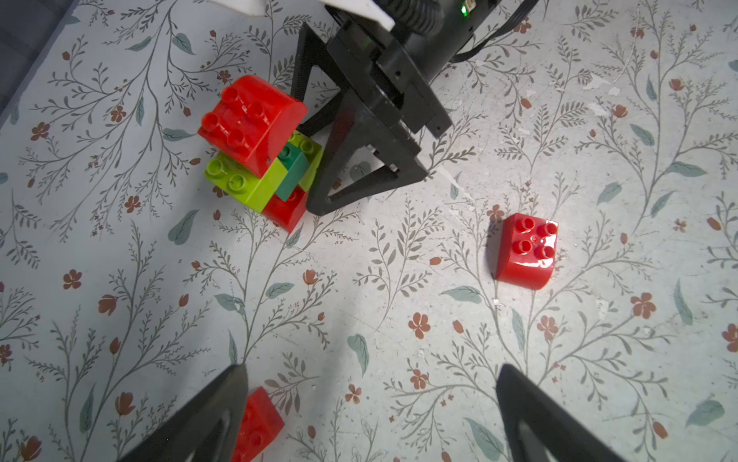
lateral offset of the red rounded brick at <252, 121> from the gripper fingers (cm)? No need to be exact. From here, 6 centimetres left.
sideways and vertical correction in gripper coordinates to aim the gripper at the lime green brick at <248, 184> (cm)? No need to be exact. Shift 7 centimetres left and 4 centimetres up.
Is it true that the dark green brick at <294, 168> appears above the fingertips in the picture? Yes.
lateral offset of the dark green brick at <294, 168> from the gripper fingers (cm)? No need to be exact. From here, 5 centimetres left.
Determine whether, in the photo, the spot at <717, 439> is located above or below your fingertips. The spot at <717, 439> appears below the fingertips in the photo.
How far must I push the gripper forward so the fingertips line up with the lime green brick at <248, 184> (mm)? The lime green brick at <248, 184>: 79 millimetres.
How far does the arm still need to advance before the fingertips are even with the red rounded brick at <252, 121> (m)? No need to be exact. 0.08 metres from the fingertips.
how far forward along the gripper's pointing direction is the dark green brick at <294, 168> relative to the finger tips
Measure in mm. Close to 109 millimetres.
